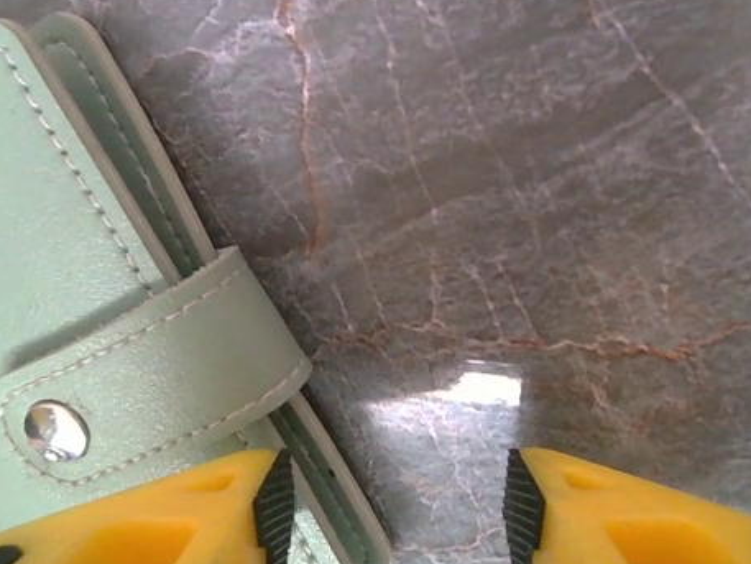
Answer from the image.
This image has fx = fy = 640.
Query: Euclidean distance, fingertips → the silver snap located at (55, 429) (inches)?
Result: Looks like 2.0 in.
